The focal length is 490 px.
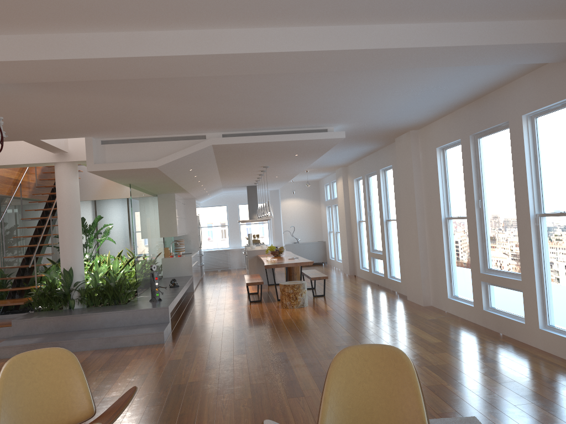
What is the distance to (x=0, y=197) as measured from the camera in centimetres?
879

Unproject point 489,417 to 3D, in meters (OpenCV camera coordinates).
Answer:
(1.42, 1.41, 3.37)

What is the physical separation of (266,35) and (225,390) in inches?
117

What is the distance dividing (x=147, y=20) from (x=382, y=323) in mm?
4829

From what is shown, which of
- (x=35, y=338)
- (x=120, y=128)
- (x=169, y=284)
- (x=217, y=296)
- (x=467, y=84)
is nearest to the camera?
(x=467, y=84)

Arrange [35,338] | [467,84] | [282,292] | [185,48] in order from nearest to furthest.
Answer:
1. [185,48]
2. [467,84]
3. [35,338]
4. [282,292]

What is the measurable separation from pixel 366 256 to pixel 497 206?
580 centimetres

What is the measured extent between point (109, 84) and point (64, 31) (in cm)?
91

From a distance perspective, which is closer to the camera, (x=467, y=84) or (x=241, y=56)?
(x=241, y=56)

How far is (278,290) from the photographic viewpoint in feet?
34.2

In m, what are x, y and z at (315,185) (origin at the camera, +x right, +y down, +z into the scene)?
(1.06, -0.86, 16.13)

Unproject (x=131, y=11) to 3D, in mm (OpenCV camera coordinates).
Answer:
(-929, -1235, 3014)

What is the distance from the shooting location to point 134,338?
245 inches

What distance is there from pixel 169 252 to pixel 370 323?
6496 mm

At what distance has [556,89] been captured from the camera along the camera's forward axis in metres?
4.35

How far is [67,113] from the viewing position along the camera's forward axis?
5.02 metres

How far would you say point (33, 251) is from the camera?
872 centimetres

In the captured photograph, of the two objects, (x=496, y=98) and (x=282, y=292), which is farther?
(x=282, y=292)

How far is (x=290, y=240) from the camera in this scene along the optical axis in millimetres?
15987

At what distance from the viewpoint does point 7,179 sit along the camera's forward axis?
8845 mm

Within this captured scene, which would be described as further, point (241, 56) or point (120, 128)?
point (120, 128)

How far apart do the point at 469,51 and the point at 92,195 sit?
9.83 meters

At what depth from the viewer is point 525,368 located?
4315 millimetres
